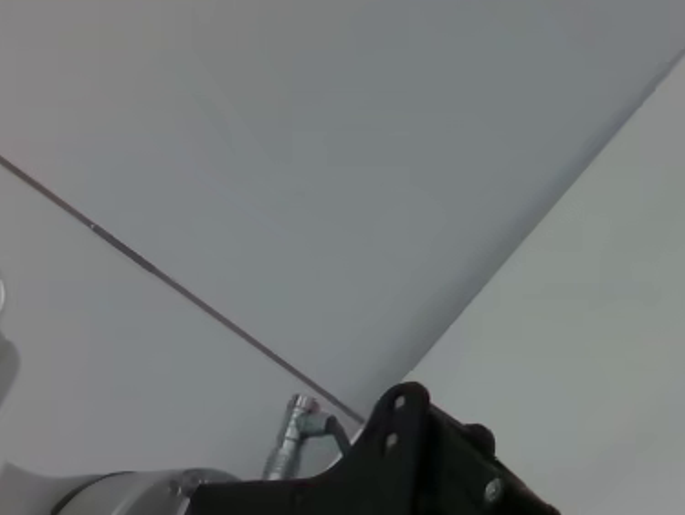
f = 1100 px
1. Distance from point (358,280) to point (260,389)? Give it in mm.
~96 mm
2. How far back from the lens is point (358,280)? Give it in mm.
Close to 715 mm.
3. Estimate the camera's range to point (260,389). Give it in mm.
Around 725 mm.
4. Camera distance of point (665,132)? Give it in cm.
66.4 cm, roughly.
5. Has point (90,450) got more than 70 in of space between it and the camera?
no
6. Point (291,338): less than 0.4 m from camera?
no
